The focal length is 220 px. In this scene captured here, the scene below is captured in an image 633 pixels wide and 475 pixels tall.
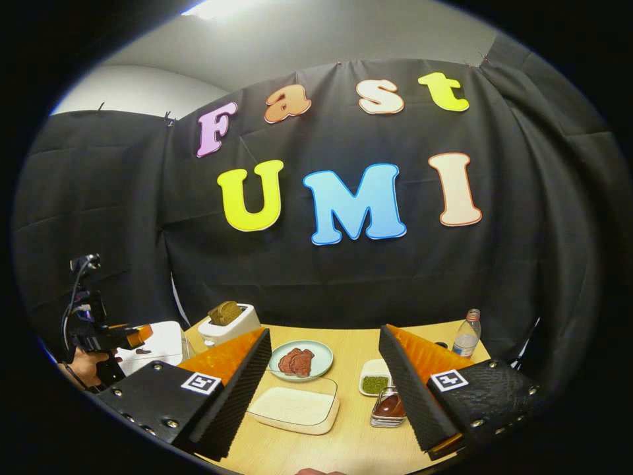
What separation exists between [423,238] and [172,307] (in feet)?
4.092

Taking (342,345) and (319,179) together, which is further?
(319,179)

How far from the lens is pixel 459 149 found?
60.2 cm

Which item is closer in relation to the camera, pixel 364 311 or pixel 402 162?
pixel 402 162

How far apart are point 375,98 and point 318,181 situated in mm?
479

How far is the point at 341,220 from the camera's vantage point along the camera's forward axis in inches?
30.08

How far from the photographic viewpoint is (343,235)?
0.767 metres

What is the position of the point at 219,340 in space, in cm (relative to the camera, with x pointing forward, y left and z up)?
(50.2, 28.6, -33.6)

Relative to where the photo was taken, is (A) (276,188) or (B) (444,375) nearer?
(B) (444,375)

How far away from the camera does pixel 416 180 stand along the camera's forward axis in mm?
672

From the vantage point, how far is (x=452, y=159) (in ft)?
2.019

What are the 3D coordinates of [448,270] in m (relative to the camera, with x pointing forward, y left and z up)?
(0.668, -0.486, -0.136)

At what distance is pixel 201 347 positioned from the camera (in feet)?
2.038

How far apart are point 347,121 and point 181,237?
963mm

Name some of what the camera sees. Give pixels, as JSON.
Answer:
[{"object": "water bottle", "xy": [468, 335]}]

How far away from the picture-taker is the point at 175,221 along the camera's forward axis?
0.891 m

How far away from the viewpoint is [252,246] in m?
0.863

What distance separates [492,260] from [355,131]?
2.548 ft
